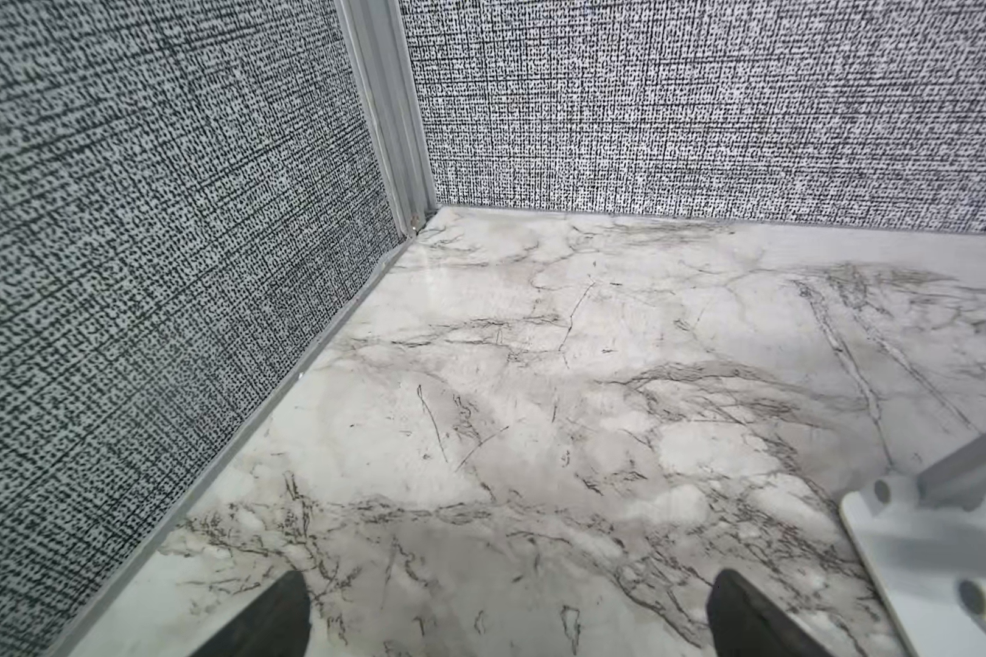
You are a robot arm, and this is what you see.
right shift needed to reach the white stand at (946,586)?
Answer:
yes
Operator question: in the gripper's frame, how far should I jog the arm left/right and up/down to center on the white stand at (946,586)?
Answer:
right by 6.8in and down by 2.3in
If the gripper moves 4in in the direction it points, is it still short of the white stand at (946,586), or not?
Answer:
no
